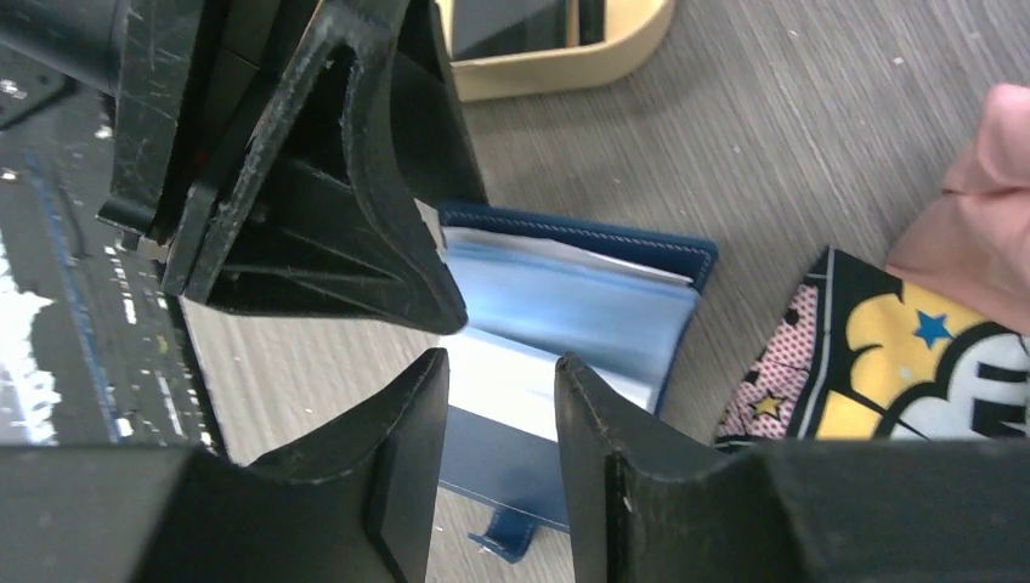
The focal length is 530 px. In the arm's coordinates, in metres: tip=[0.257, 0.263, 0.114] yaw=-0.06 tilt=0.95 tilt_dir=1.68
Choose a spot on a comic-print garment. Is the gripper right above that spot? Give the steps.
Comic-print garment: at (884, 363)
Where the gripper would land: (540, 351)
Offset right in the image: about 0.129 m
Offset up in the image: about -0.004 m
Image right, in the arm's axes = (cos(yaw), sin(yaw)) = (cos(-0.06), sin(-0.06)) = (0.998, -0.060)
Image up, in the arm's axes = (-sin(yaw), cos(yaw)) = (0.060, 0.998)
Move = offset right * image right + offset up * image up = 0.129 * (0.998, -0.060) + (-0.004) * (0.060, 0.998) = (0.129, -0.012) m
New position = tip + move = (0.257, 0.263) + (0.129, -0.012) = (0.386, 0.251) m
Distance to move = sqrt(0.129^2 + (-0.012)^2) = 0.130 m
Lined up (within 0.02 m)? 0.130 >= 0.02, so no
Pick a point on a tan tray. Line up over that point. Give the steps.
Tan tray: at (545, 72)
Where the gripper would land: (540, 351)
Offset right in the image: about 0.004 m
Offset up in the image: about 0.116 m
Image right, in the arm's axes = (cos(yaw), sin(yaw)) = (cos(-0.06), sin(-0.06)) = (0.998, -0.060)
Image up, in the arm's axes = (-sin(yaw), cos(yaw)) = (0.060, 0.998)
Move = offset right * image right + offset up * image up = 0.004 * (0.998, -0.060) + 0.116 * (0.060, 0.998) = (0.011, 0.116) m
New position = tip + move = (0.257, 0.263) + (0.011, 0.116) = (0.268, 0.379) m
Distance to move = sqrt(0.011^2 + 0.116^2) = 0.117 m
Lined up before moving (within 0.02 m)? 0.117 >= 0.02, so no
